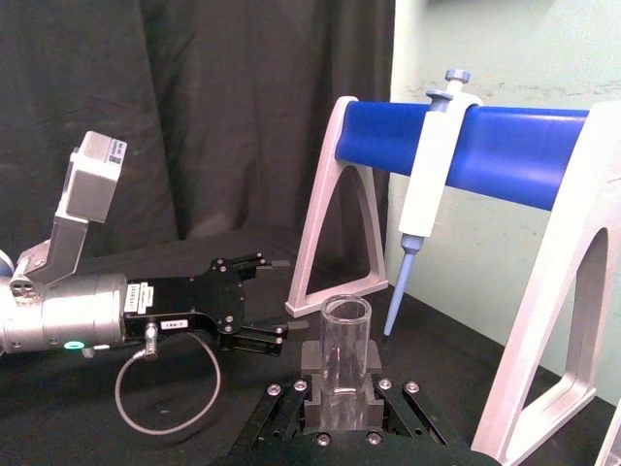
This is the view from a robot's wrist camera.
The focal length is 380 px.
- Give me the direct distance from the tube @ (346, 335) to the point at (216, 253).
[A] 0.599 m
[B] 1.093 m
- A
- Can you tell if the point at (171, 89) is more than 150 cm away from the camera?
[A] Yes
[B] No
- B
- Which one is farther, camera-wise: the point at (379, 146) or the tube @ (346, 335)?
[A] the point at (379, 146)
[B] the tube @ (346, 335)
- A
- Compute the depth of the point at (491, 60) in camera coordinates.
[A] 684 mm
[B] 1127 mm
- A
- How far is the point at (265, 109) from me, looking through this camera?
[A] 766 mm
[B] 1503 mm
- A
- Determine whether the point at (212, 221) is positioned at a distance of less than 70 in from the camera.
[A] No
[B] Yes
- B
